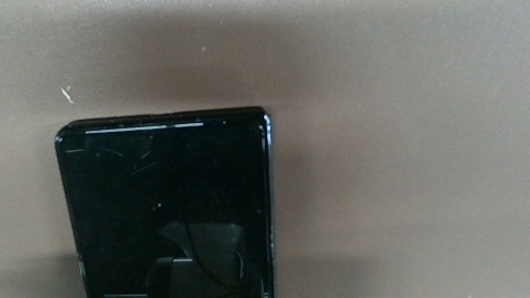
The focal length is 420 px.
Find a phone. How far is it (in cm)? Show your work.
Position in the image: (168, 191)
Edge pixels: (80, 270), (272, 263)
Apparent size = √((272 − 80)² + (270 − 263)²) = 192 px
True size ≈ 6.7 cm
Distance = focal length × true size / apparent size = 420 × 6.7 / 192 = 14.7 cm
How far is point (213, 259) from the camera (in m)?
0.14
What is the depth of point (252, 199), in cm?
13.9
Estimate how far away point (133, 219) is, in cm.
14.0
